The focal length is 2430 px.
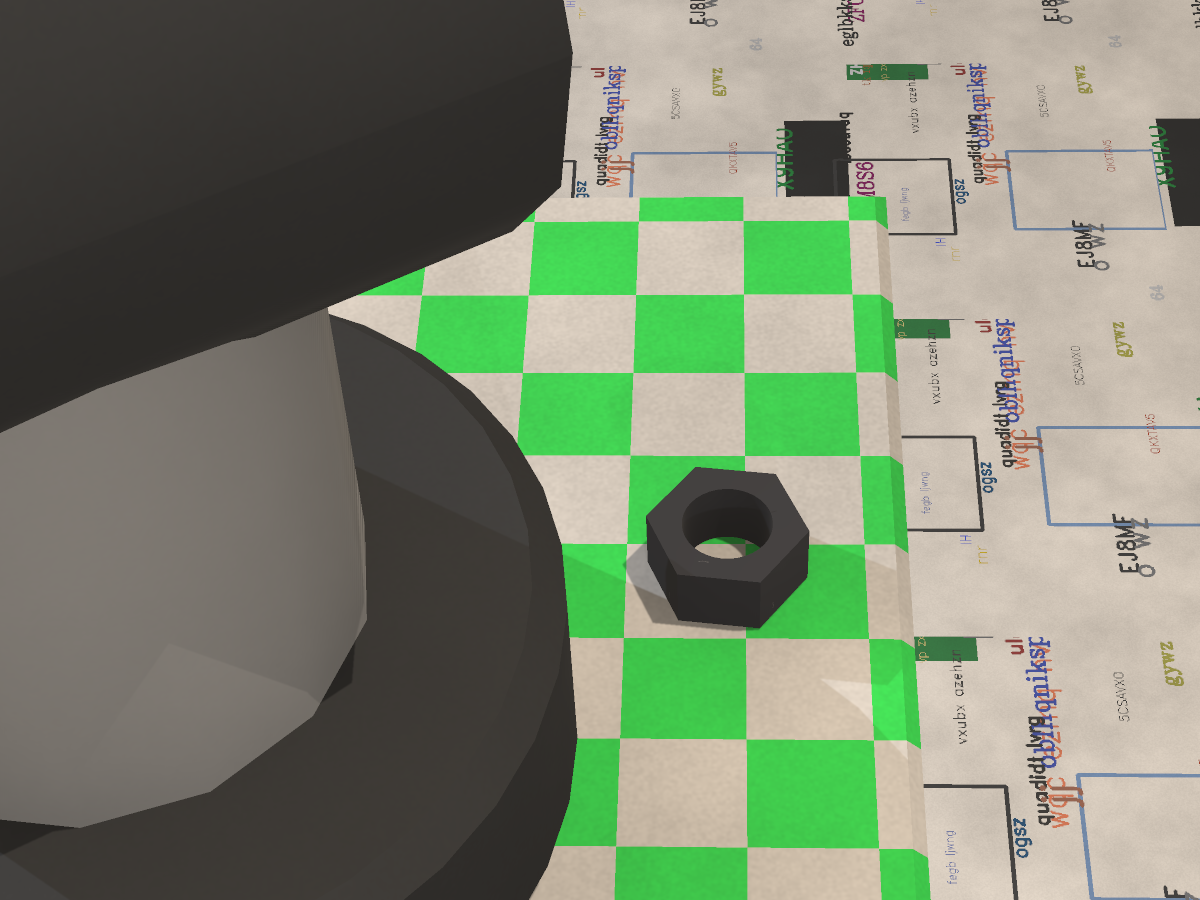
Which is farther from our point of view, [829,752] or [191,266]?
[829,752]

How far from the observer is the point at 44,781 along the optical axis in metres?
0.264

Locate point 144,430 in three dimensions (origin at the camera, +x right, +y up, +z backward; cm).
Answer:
(-4.3, 0.2, -23.2)

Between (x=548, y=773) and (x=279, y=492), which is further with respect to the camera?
(x=548, y=773)

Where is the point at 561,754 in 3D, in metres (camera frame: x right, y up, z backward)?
(-0.005, -0.037, -0.297)

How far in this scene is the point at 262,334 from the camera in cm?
24.0

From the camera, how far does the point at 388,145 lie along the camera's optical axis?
8.25 inches

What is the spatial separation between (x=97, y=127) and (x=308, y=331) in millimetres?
59

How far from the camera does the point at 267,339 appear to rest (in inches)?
9.50

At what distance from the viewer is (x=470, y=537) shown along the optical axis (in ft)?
0.972

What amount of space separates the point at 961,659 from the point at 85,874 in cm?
88.0

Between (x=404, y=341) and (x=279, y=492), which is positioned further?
(x=404, y=341)

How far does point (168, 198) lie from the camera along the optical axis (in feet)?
0.657

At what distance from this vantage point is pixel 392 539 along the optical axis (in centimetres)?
29.7

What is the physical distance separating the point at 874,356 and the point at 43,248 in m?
0.186

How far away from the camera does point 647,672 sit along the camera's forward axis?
0.325 metres
